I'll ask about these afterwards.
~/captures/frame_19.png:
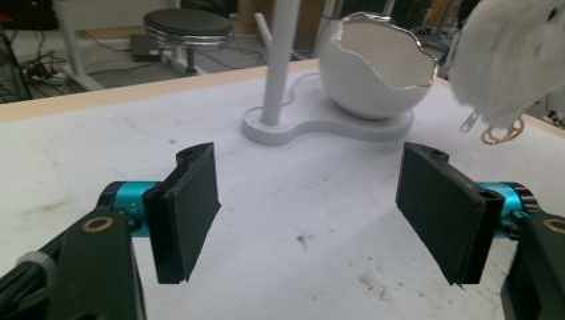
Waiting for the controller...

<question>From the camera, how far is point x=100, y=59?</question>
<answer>185.6 centimeters</answer>
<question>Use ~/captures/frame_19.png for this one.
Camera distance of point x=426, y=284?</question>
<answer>19.8 centimeters</answer>
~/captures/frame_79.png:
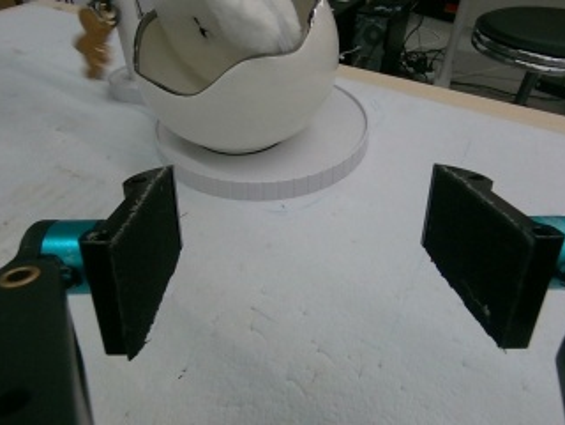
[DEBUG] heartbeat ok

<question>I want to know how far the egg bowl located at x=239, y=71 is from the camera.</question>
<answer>19.7 centimeters</answer>
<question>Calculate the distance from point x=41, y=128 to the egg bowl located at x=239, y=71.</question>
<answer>21.7 centimeters</answer>
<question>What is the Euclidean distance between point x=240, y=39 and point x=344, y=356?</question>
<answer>16.2 centimeters</answer>
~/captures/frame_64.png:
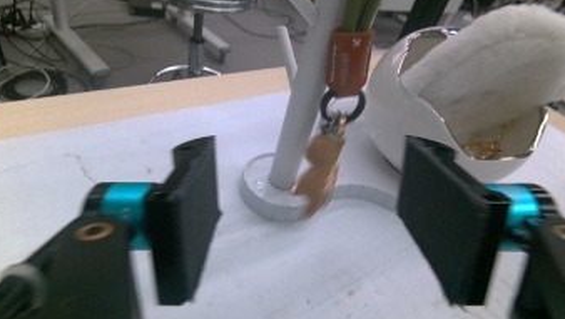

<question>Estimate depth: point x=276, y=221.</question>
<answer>25.5 centimeters</answer>
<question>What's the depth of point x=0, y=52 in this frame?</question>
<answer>128.6 centimeters</answer>
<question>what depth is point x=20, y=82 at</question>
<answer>126.4 centimeters</answer>
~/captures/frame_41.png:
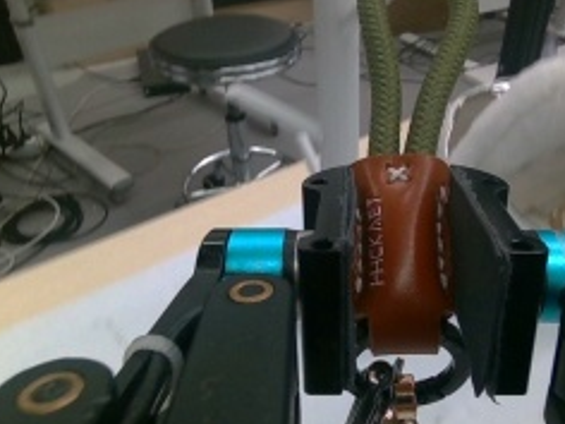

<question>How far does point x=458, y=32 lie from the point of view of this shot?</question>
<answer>11.1 centimeters</answer>
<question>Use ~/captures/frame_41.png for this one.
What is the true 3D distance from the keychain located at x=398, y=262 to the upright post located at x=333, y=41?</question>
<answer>14.8 centimeters</answer>
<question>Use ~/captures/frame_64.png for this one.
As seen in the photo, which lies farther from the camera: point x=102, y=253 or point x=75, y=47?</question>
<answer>Point x=75, y=47</answer>
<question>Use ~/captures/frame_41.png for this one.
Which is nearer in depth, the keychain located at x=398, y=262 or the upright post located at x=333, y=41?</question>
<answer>The keychain</answer>
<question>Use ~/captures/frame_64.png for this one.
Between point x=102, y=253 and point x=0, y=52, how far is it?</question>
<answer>162.6 centimeters</answer>
